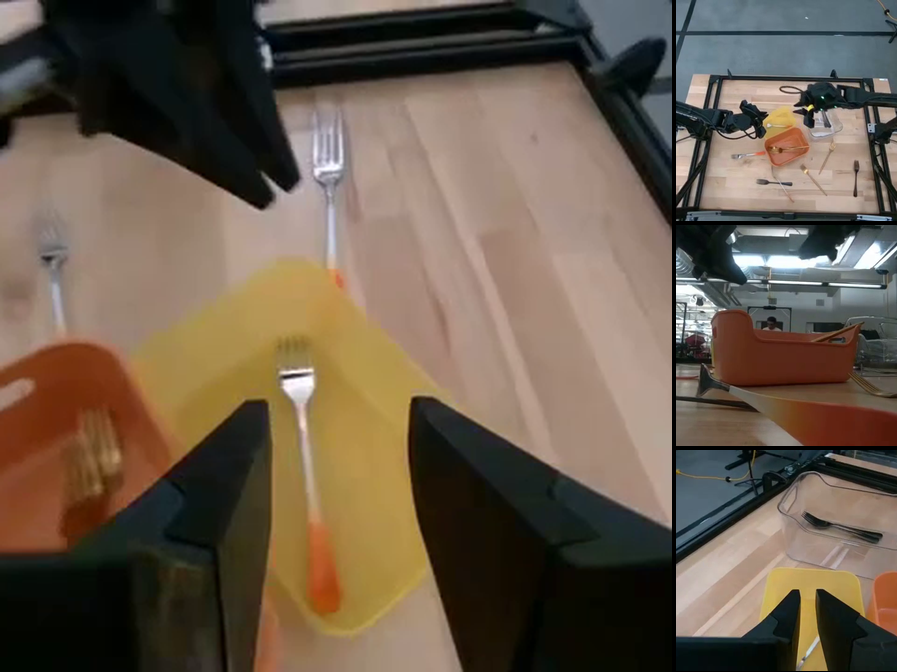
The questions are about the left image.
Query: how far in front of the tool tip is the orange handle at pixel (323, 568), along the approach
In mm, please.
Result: 174 mm.
